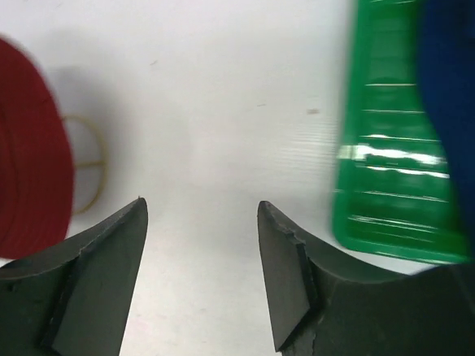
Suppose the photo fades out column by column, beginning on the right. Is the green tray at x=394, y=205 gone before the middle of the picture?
Yes

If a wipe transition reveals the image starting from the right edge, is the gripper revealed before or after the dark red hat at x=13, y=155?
Before

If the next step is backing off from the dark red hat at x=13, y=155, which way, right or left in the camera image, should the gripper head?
Right

